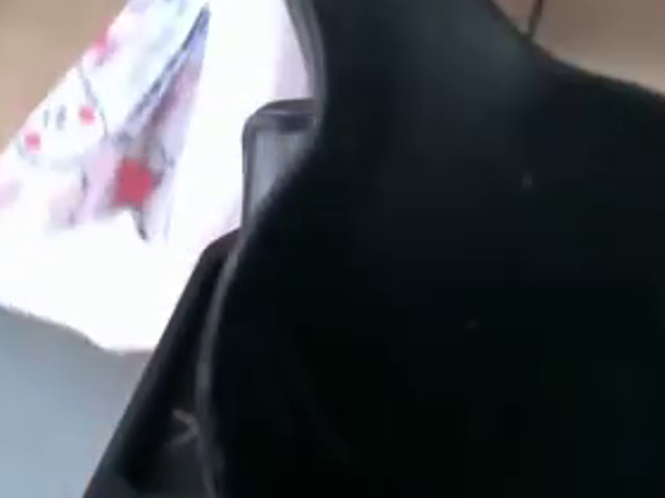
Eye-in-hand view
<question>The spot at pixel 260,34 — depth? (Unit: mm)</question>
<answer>441 mm</answer>
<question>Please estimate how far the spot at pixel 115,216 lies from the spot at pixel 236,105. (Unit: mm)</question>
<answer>163 mm</answer>
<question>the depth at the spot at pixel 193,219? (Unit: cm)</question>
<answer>41.9 cm</answer>
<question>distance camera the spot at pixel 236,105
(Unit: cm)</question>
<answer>43.6 cm</answer>
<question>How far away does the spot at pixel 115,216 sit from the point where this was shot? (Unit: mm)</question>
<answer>551 mm</answer>
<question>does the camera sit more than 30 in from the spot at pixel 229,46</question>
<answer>no</answer>
